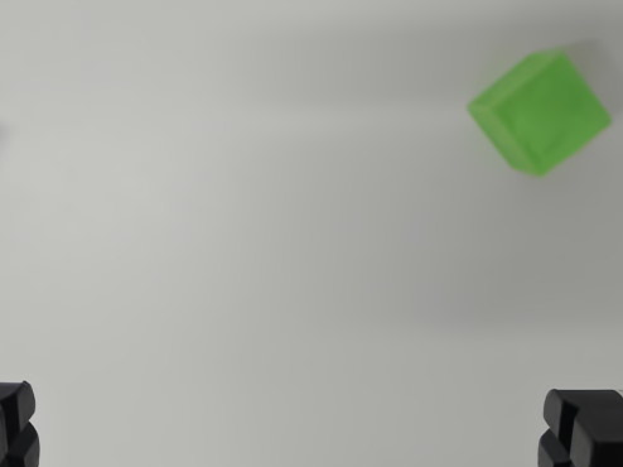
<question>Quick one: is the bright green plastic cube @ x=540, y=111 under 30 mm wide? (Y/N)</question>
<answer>N</answer>
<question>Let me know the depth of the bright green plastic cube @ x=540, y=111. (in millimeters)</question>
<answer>387</answer>
